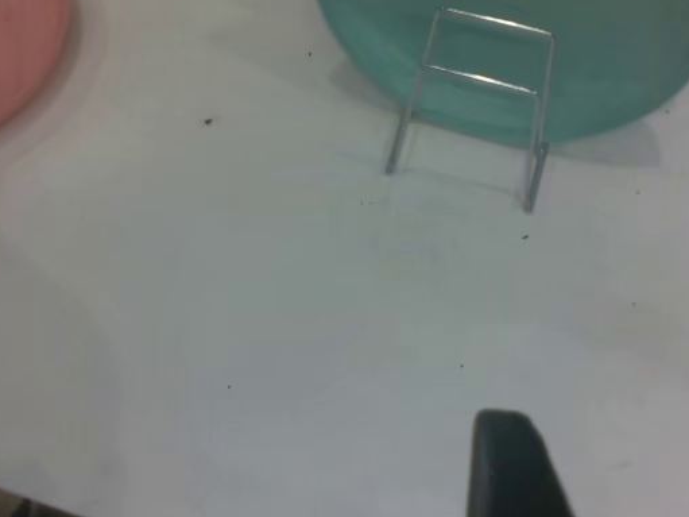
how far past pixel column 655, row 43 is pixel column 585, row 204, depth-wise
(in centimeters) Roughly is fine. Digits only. 7
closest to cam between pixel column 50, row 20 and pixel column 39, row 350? pixel column 39, row 350
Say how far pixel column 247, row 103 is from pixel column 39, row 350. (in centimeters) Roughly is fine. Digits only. 20
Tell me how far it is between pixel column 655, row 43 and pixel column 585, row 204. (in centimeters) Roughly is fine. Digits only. 10
